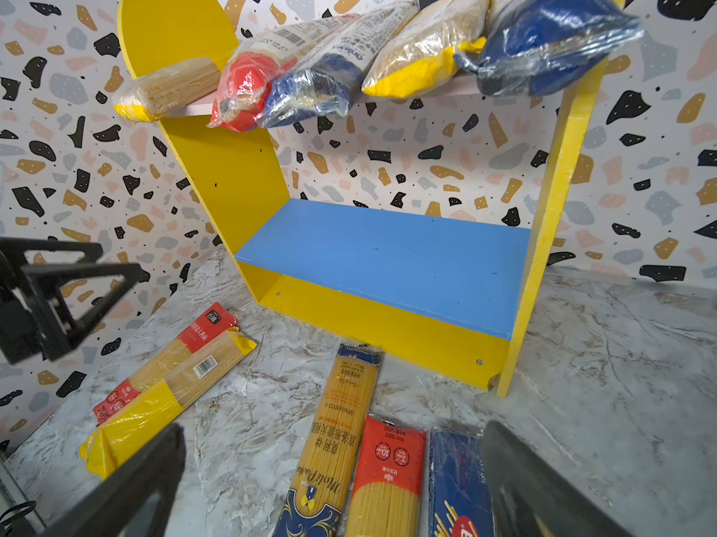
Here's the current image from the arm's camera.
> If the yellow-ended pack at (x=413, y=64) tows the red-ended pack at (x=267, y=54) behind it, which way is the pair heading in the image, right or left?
Right
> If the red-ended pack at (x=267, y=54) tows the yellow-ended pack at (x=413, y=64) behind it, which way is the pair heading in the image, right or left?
Left
